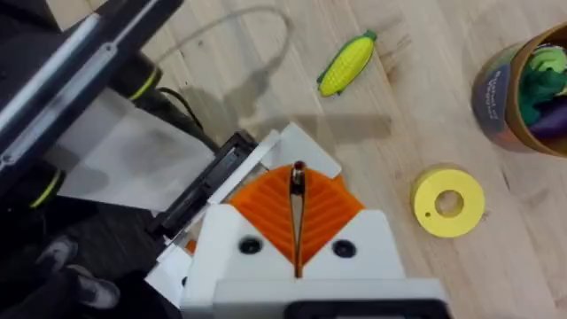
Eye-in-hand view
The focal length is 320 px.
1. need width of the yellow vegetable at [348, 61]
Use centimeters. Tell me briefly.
The physical width of the yellow vegetable at [348, 61] comes out to 3.7 centimeters.
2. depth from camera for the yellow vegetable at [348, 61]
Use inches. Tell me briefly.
Seen from the camera, the yellow vegetable at [348, 61] lies at a depth of 15.0 inches.
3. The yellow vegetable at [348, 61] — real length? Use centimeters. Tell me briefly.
The estimate for the length of the yellow vegetable at [348, 61] is 9.3 centimeters.
